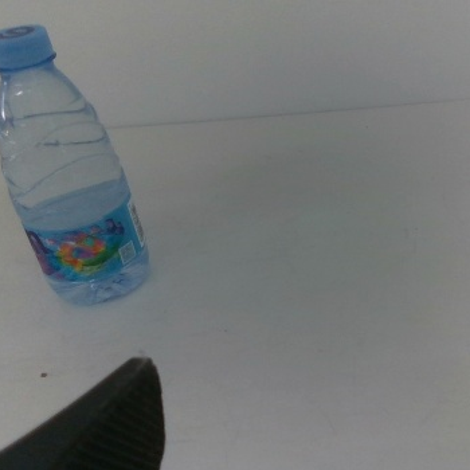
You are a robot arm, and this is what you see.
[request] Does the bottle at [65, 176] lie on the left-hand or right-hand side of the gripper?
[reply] That's left.
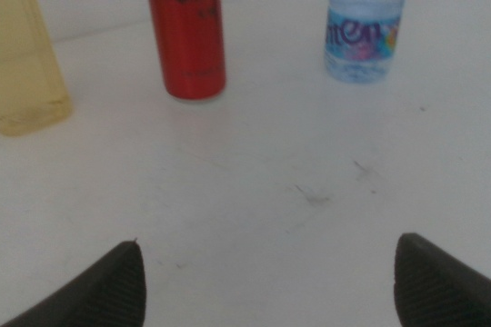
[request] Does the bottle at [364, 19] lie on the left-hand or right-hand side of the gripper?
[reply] That's right.
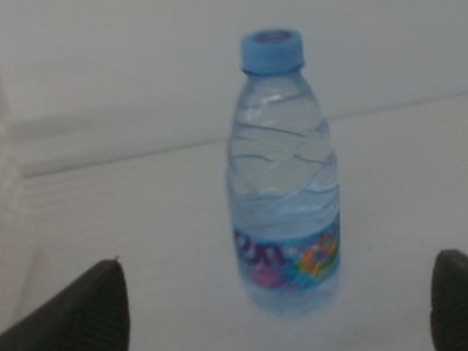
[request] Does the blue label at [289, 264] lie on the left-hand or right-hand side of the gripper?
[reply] That's right.
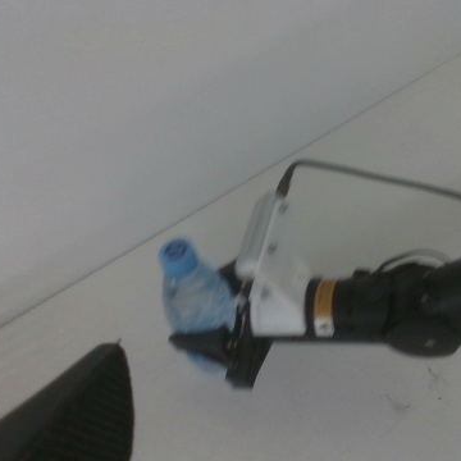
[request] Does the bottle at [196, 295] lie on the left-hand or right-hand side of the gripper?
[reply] That's left.
